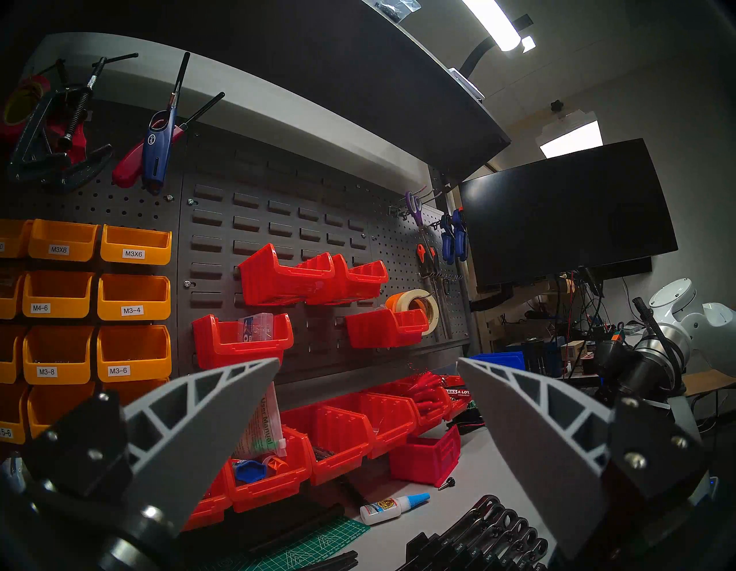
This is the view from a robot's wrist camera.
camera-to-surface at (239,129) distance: 0.681 m
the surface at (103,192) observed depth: 0.370 m
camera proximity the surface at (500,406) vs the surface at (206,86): the surface at (500,406)
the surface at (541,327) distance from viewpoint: 1.477 m
